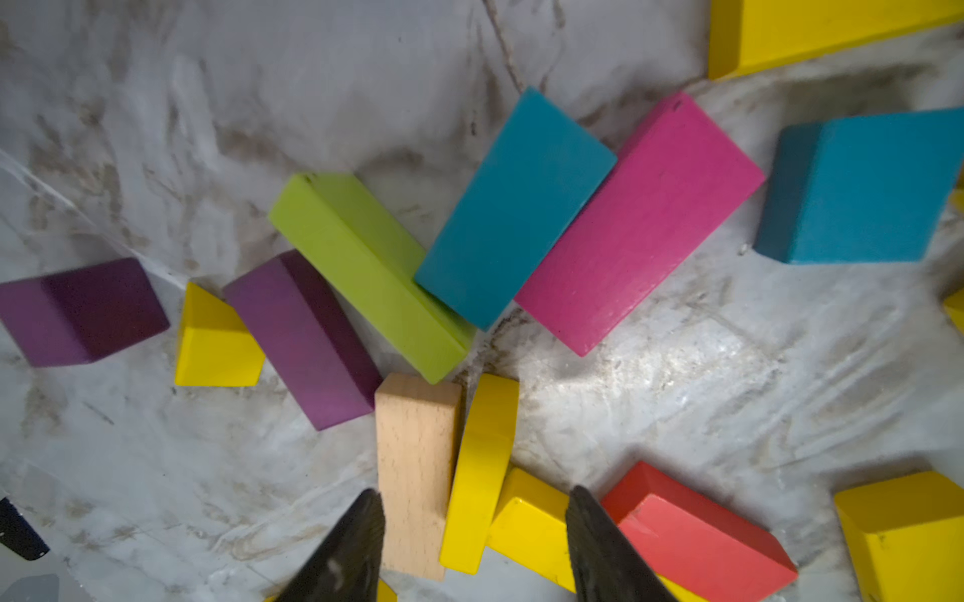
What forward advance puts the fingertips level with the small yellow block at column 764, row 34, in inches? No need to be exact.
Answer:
about 1 in
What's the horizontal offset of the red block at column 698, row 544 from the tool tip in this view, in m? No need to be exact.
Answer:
right: 0.08 m
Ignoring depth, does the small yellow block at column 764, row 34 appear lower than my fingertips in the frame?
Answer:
no
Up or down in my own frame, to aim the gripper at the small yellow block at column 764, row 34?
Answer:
up
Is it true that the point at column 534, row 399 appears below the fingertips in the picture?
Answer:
no
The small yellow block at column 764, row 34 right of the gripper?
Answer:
yes
